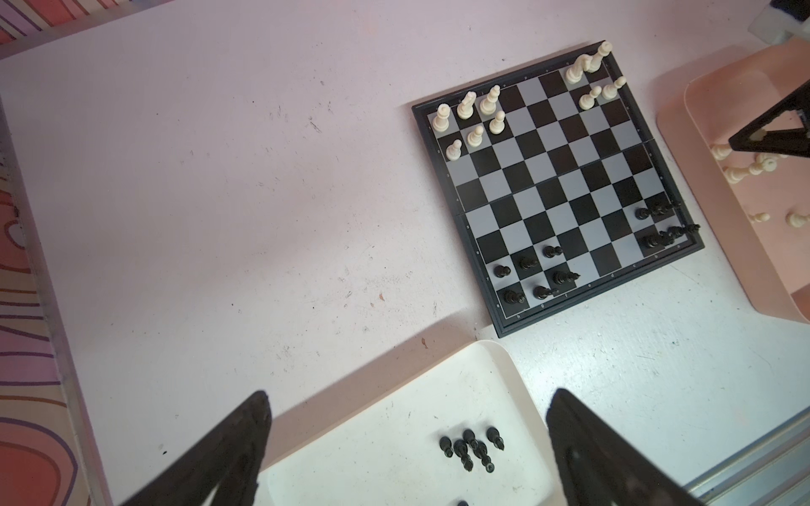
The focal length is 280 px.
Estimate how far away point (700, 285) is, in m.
0.324
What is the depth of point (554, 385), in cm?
30.2
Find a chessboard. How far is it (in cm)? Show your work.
Location: (555, 183)
Edge pixels: (505, 73), (601, 292)
Size in pixels = sqrt((601 - 505)^2 + (292 - 73)^2) = 239 px
Real size ≈ 25.0 cm
Depth = focal length * real size / size in pixels = 280 * 25.0 / 239 = 29.3 cm
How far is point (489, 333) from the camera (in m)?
0.305
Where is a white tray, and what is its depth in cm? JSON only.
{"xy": [378, 461], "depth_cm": 28.1}
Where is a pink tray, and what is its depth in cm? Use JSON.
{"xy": [727, 97], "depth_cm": 35.6}
